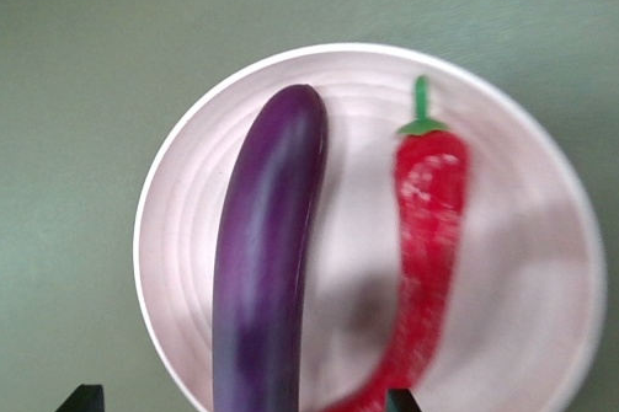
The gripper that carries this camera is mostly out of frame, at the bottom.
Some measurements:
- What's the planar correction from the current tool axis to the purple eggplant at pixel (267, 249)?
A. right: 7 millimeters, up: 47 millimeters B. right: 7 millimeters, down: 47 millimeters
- A.
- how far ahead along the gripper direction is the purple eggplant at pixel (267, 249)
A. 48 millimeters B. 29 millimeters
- B.
